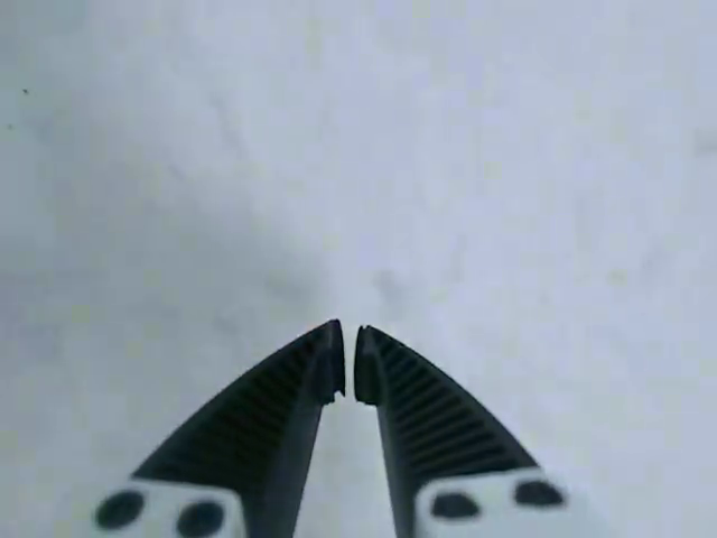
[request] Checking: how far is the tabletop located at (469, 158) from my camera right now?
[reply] Roughly 13.6 cm
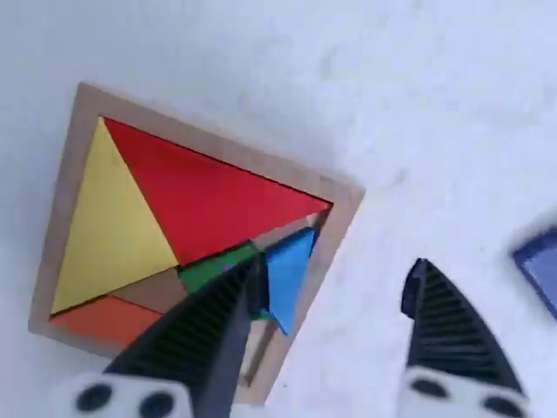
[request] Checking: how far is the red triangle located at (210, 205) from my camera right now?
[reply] Roughly 15.7 cm
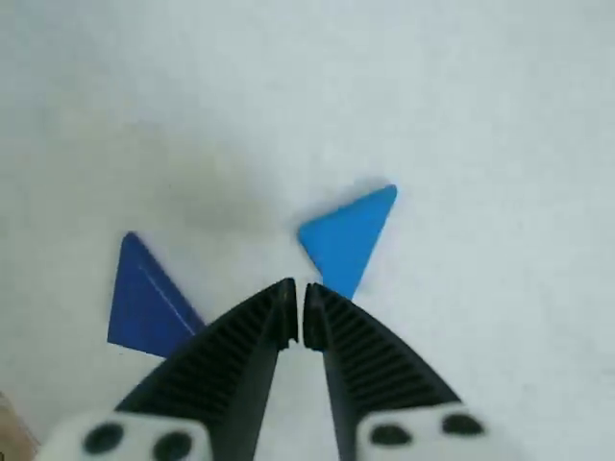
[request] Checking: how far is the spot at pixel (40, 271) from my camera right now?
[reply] Roughly 15.7 cm
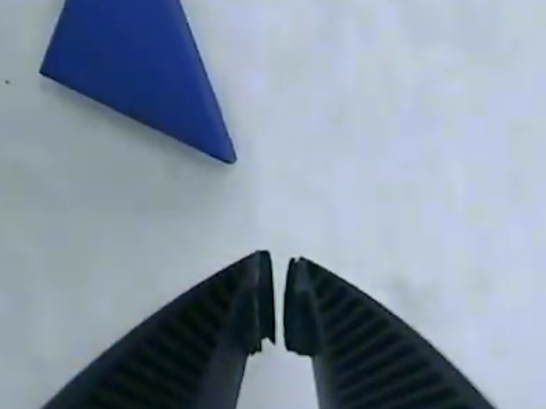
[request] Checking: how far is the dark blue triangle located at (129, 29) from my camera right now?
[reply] Roughly 13.5 cm
